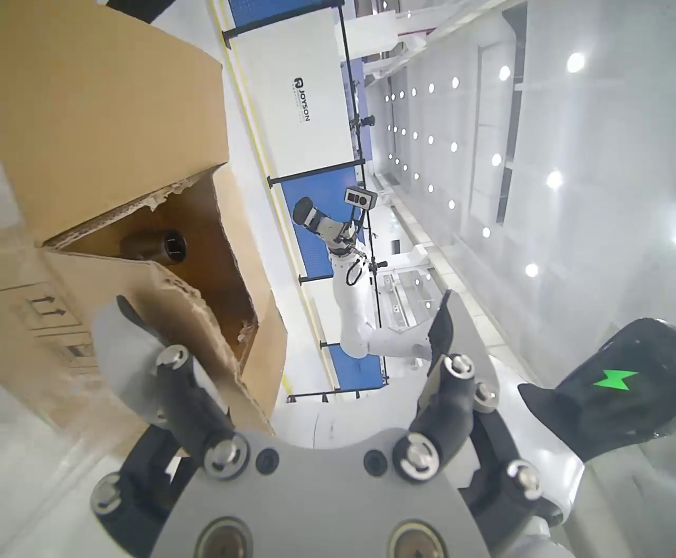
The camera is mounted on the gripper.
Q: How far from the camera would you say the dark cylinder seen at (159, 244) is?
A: 33.4 cm from the camera.
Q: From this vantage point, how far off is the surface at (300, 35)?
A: The depth is 218.0 cm.
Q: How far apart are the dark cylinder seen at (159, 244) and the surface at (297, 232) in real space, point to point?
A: ~318.9 cm
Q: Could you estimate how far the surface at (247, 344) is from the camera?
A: It's about 36.3 cm away.
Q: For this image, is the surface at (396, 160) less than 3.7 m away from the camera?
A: nope
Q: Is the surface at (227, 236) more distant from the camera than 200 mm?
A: yep
